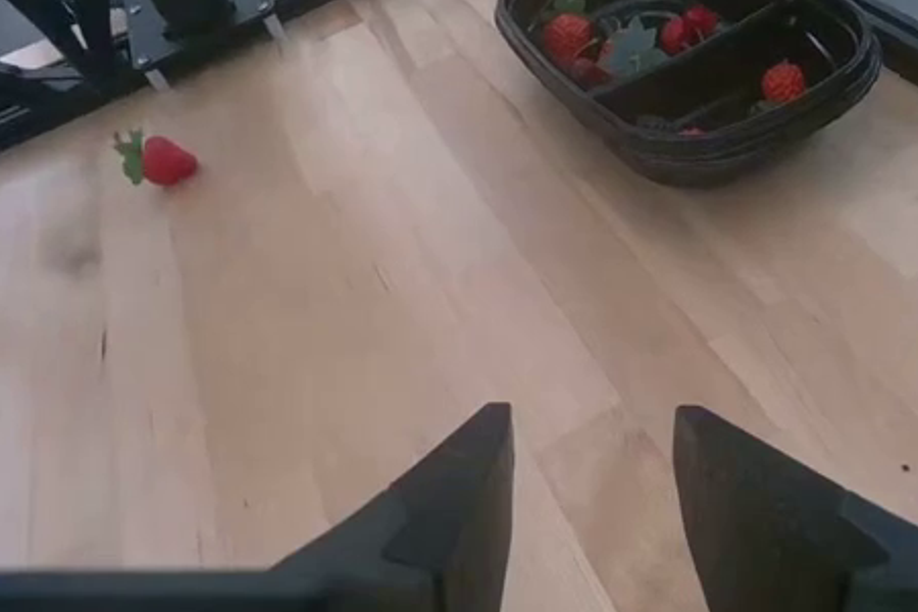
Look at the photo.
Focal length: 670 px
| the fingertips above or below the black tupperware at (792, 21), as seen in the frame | below |
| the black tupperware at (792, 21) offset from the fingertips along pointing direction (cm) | 32 |
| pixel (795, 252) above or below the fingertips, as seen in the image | above |
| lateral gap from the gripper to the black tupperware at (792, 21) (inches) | right: 5 |
